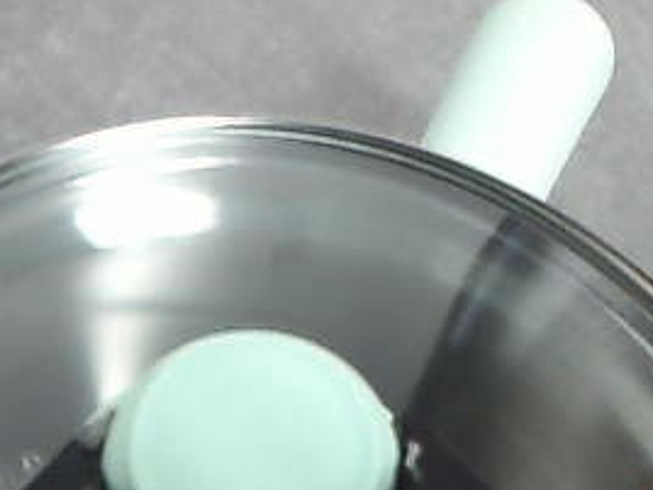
How far away from the viewer does pixel 67,223 sit (centimetres)? Number only. -> 17
The lid at 235,410 is how far from the camera (centimetres)? Number only. -> 11
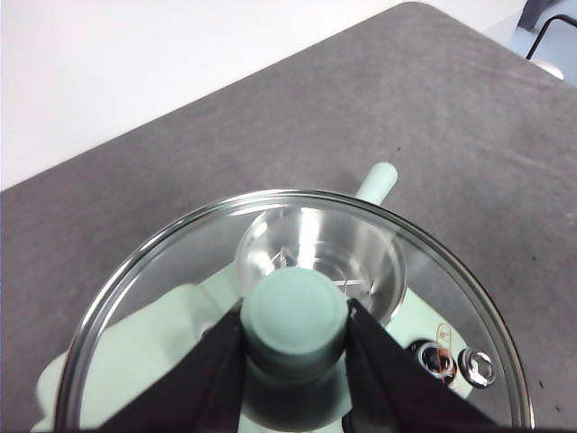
How far away from the viewer does pixel 263,271 sit (centimetres)? Number only. -> 17
The lid at 136,279 is how far from the camera (centimetres)? Number only. -> 16
